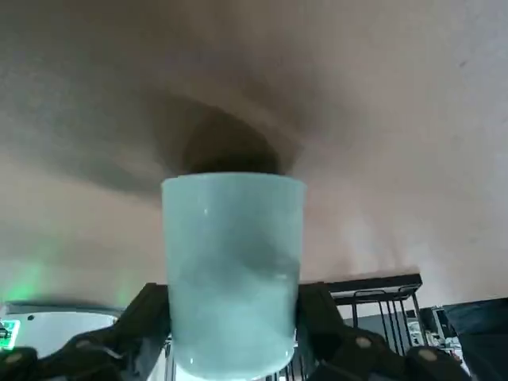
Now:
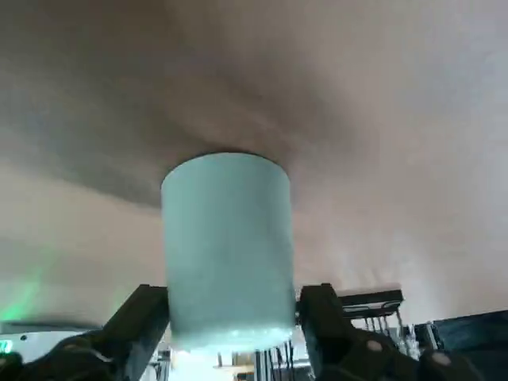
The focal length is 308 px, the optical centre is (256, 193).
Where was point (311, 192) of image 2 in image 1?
[336, 165]
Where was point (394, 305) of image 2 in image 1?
[411, 289]
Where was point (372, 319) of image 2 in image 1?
[387, 303]
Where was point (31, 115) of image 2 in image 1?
out of view
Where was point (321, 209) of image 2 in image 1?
[345, 186]
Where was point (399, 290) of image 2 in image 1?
[418, 274]
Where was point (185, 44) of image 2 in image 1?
out of view
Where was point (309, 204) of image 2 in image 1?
[332, 179]
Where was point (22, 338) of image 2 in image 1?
[29, 318]
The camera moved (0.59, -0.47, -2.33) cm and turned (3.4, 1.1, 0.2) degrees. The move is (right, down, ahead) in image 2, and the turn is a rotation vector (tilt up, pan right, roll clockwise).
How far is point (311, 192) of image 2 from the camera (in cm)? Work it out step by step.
Match in image 1: (336, 165)
Lens distortion: small
Corrected for the turn = (336, 165) rotated by (-3.4, -1.1, -0.2) degrees = (329, 183)
Shift in x = 329 − 311 = 18 px
Pixels from centre = 329 − 256 = 73 px
Depth = (focal length × move right − pixels from centre × move ahead) ÷ shift = (308 × 0.59 − 73 × (-2.33)) ÷ 18 = (181.72 − (-170.09)) ÷ 18 = 351.81 ÷ 18 = 19.5 cm
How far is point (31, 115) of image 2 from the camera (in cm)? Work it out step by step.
Match in image 1: out of view, so can't triangulate
Depth ≈ 12.7 cm
